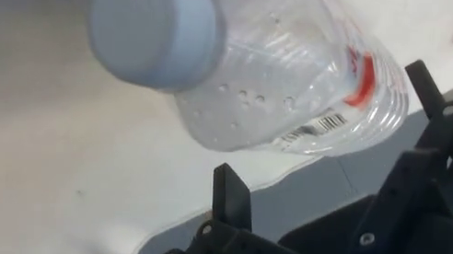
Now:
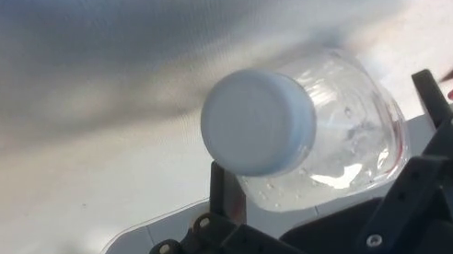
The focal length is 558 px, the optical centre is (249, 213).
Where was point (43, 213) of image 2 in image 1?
[36, 204]
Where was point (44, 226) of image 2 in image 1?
[48, 223]
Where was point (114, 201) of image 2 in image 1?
[116, 192]
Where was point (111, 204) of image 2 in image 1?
[115, 197]
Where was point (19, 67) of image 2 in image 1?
out of view
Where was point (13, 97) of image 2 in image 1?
out of view
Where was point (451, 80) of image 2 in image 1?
out of view
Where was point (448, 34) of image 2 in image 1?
out of view
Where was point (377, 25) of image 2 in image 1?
out of view
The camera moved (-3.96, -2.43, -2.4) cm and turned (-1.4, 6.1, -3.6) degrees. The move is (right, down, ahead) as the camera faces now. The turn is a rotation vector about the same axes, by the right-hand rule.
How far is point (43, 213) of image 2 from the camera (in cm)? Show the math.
Same point in image 1: (36, 204)
Lens distortion: small
Corrected for the turn = (36, 204) rotated by (1.4, -6.1, 3.6) degrees = (-34, 174)
Shift in x = -34 - 43 = -77 px
Pixels from centre = -34 - 249 = -283 px
Depth = (focal length · move right - pixels from centre · move ahead) / shift = (558 · (-3.96) - (-283) · (-2.4)) / (-77) = (-2209.68 - 679.2) / (-77) = -2888.88 / (-77) = 37.5 cm
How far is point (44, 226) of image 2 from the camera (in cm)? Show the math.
Same point in image 1: (48, 223)
Lens distortion: small
Corrected for the turn = (48, 223) rotated by (1.4, -6.1, 3.6) degrees = (-22, 194)
Shift in x = -22 - 44 = -66 px
Pixels from centre = -22 - 249 = -271 px
Depth = (focal length · move right - pixels from centre · move ahead) / shift = (558 · (-3.96) - (-271) · (-2.4)) / (-66) = (-2209.68 - 650.4) / (-66) = -2860.08 / (-66) = 43.3 cm
